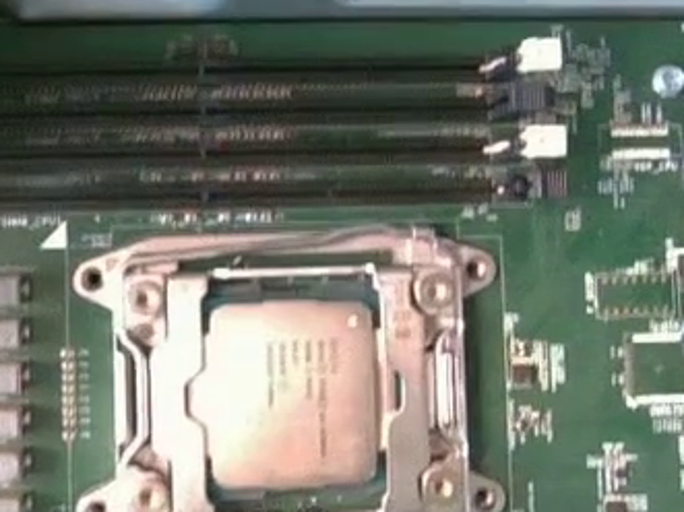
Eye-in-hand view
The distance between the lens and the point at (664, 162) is 21.9 cm.
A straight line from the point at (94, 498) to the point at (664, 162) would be 16.5 cm long.
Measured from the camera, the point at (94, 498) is 19.1 cm away.
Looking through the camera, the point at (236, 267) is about 19.7 cm away.
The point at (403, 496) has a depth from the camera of 19.8 cm.
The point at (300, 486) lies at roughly 19.3 cm from the camera.
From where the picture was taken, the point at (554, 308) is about 21.3 cm away.
